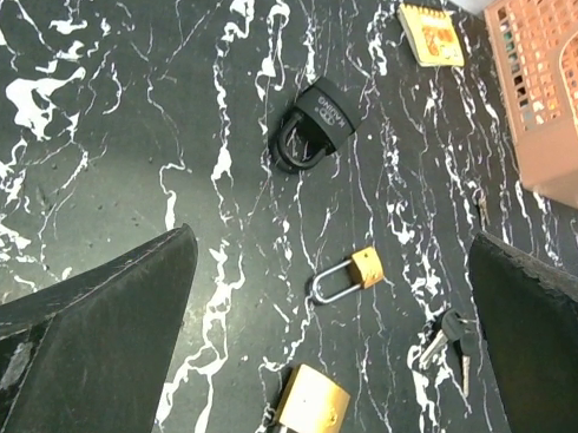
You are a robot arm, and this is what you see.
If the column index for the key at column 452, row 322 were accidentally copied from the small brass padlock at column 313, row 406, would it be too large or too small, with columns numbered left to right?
too small

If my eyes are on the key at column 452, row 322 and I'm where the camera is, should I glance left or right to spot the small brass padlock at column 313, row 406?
left

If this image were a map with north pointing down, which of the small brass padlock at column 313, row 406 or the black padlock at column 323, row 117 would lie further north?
the small brass padlock

